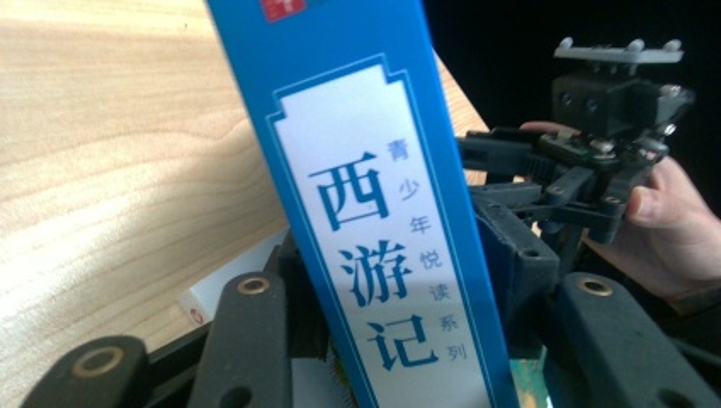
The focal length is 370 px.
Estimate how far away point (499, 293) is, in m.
0.080
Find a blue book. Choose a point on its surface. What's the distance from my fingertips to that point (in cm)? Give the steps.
Where the fingertips would meet: pixel (395, 225), depth ≈ 11.2 cm
Blue book: pixel (332, 60), depth ≈ 5.8 cm
Ahead = object depth - fingertip depth = 5.8 - 11.2 = -5.4 cm
Right of the fingertips ≈ -1.5 cm
Down from the fingertips ≈ -2.9 cm
Total distance = √(ahead² + right² + down²) = √((-5.4)² + (-1.5)² + (-2.9)²) = 6.3 cm
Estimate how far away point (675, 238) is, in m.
0.201
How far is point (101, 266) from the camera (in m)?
0.126
